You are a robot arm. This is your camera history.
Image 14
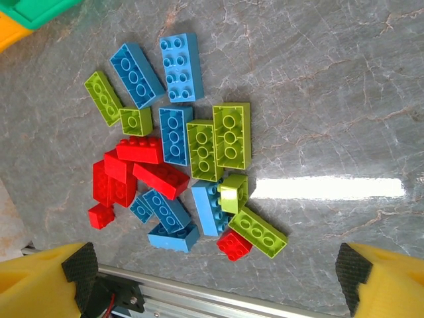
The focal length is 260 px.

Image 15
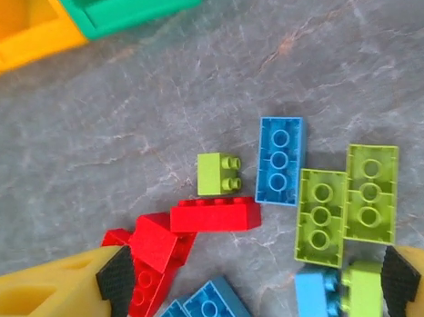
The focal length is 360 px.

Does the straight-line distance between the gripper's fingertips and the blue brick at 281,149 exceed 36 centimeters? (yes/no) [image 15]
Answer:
No.
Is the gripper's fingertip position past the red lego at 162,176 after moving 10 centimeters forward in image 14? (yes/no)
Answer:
No.
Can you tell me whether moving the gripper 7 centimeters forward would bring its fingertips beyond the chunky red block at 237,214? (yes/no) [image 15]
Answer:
No.
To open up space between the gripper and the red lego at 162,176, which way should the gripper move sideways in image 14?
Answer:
Right.
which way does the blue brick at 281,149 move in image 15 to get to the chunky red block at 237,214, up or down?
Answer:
Down.
